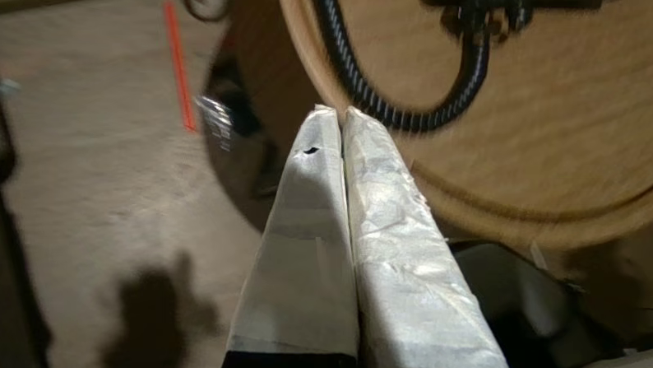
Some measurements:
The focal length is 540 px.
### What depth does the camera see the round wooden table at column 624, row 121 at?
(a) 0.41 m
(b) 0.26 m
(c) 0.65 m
a

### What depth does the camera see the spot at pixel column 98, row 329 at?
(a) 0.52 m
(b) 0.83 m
b

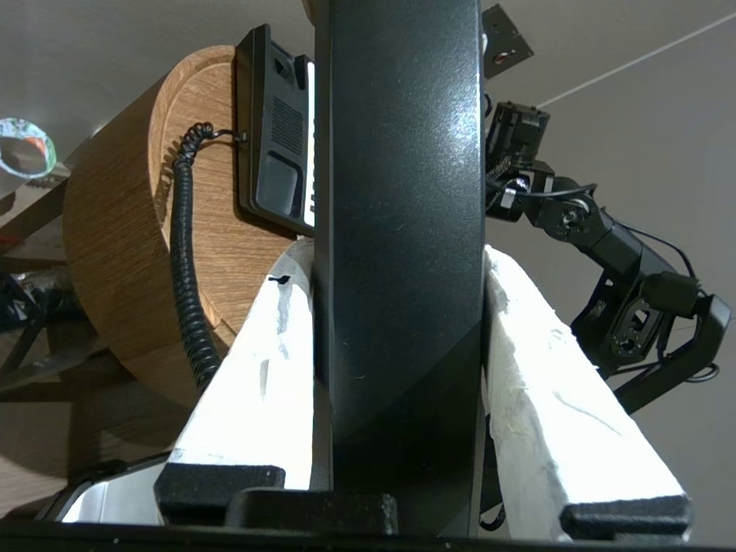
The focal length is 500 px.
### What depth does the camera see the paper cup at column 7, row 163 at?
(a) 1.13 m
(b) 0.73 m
b

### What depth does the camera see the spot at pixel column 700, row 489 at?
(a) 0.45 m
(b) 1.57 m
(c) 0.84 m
c

